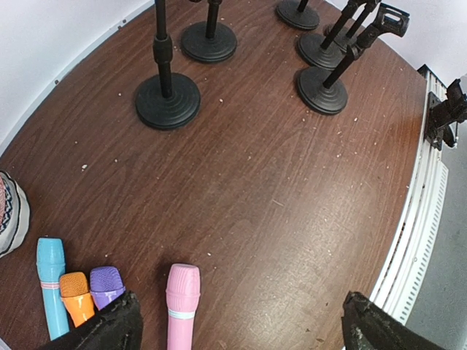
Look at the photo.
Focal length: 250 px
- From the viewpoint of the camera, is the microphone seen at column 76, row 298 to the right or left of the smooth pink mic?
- left
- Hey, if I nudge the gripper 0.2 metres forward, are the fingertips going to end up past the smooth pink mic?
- yes
